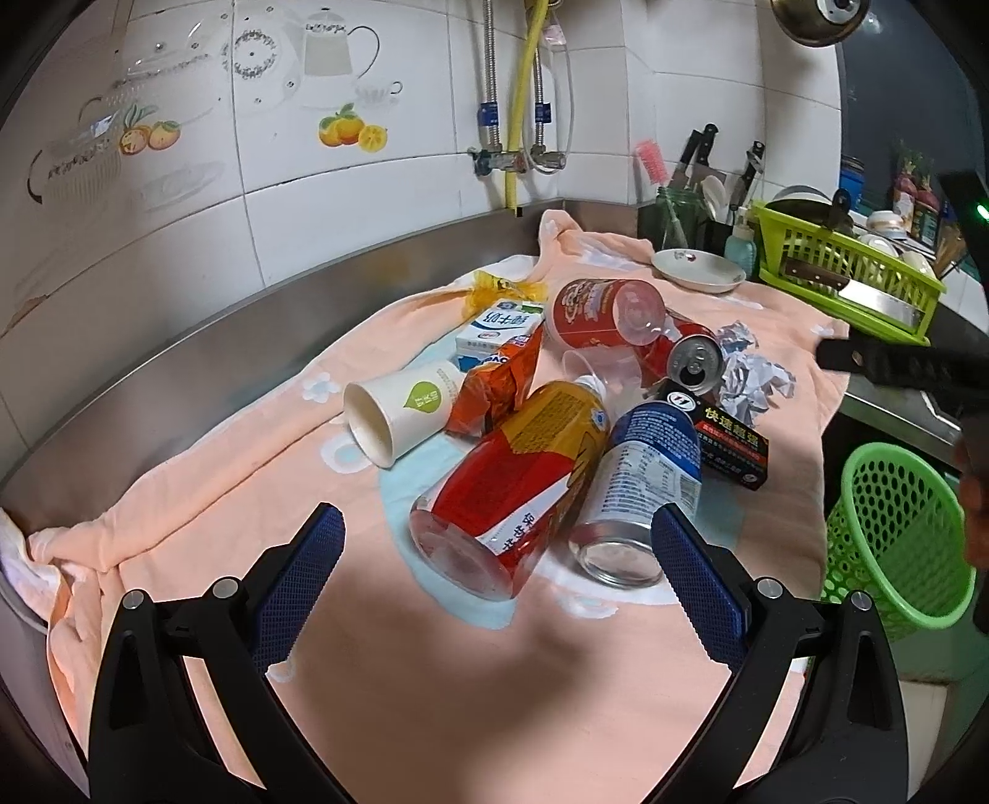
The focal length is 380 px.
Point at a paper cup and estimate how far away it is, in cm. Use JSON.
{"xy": [402, 415], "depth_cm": 25.9}
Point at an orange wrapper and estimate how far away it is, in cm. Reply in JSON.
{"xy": [495, 396], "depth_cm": 24.4}
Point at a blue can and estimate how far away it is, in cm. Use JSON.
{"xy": [643, 489], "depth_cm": 18.2}
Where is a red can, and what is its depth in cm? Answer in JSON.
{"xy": [693, 365], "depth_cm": 28.7}
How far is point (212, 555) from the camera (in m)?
0.211
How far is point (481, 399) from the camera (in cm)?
25.6
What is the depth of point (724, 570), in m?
0.071
